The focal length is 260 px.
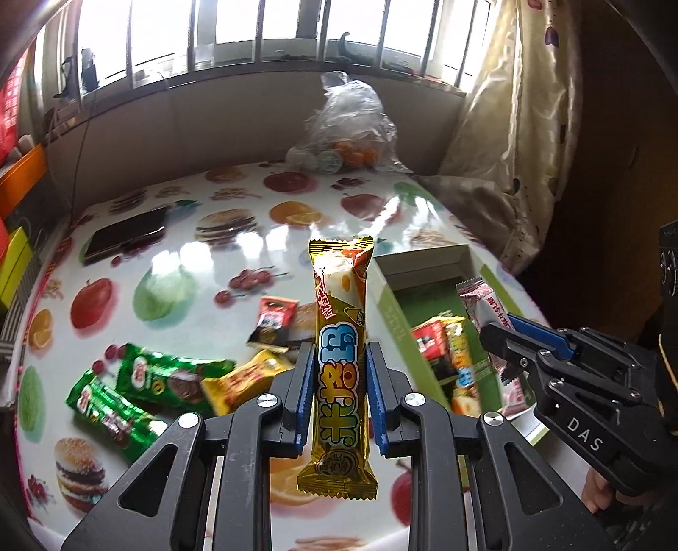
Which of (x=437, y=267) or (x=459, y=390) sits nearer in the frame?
(x=459, y=390)

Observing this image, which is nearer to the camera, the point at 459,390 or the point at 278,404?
the point at 278,404

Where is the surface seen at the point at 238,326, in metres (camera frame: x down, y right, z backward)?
(0.042, -0.098, -0.244)

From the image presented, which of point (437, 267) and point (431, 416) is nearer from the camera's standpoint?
point (431, 416)

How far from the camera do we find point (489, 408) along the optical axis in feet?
0.667

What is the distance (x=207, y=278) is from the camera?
27.9 cm

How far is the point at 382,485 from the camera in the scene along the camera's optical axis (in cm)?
16.1

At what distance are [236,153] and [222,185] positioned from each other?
124 millimetres

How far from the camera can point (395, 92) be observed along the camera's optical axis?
51.3 cm

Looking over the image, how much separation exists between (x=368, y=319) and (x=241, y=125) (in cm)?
47.8

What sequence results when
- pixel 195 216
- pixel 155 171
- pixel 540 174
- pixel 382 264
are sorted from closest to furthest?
pixel 382 264
pixel 195 216
pixel 155 171
pixel 540 174

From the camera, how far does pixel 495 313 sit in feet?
0.467

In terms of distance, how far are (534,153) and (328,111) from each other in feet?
1.753

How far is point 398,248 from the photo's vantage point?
0.347 meters

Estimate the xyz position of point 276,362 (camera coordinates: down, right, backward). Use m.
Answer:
(0.068, -0.053, -0.216)

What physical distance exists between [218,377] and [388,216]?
32.9cm

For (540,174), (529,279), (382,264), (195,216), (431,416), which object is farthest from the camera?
(529,279)

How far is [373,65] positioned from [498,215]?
19.81 inches

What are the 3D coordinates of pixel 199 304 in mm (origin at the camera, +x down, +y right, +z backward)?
(22, -149, -254)

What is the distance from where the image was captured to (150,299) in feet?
0.815

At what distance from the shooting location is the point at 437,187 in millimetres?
643

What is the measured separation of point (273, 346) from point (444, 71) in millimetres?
873

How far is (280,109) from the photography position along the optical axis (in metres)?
0.460
